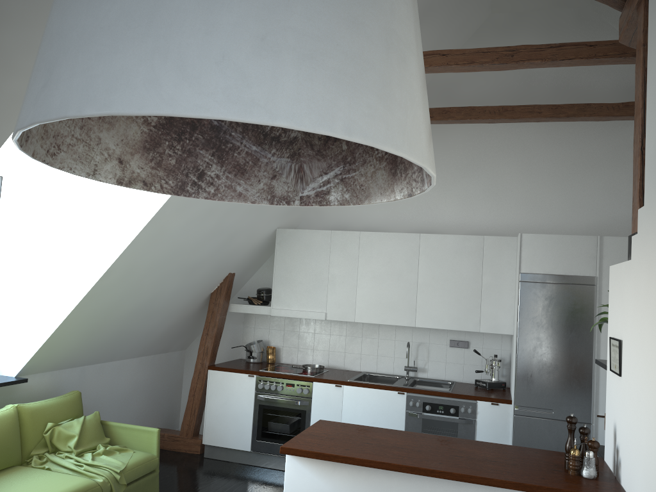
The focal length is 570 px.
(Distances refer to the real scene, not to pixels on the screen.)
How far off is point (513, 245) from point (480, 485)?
9.64 ft

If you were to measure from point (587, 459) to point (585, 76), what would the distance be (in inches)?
164

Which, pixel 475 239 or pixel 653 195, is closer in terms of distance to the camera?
pixel 653 195

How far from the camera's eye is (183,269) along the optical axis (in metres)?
5.05

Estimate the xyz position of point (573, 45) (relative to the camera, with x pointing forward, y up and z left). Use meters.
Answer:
(4.03, 1.43, -1.74)

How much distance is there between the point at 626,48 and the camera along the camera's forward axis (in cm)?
393

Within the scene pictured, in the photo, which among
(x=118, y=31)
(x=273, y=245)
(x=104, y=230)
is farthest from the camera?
(x=273, y=245)

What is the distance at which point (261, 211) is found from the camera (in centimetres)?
537

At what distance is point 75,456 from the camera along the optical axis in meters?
4.03

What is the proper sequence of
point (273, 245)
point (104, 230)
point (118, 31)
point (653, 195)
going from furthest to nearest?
point (273, 245), point (104, 230), point (653, 195), point (118, 31)

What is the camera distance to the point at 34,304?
428 centimetres

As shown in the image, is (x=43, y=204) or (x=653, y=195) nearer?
(x=653, y=195)

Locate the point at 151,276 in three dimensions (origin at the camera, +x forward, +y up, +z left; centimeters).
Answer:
(470, -25, 146)

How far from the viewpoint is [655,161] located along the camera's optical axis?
2.38 m

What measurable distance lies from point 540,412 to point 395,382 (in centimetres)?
153

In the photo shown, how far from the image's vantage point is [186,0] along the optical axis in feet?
2.28

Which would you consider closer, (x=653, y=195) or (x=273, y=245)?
(x=653, y=195)

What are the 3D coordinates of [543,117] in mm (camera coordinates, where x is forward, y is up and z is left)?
(5324, 1204, -2020)

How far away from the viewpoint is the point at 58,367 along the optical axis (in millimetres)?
4668

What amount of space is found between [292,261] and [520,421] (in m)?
2.63

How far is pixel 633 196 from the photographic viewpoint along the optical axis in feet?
9.43

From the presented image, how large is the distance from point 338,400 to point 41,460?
2.49 meters

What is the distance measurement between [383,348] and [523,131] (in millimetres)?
2658
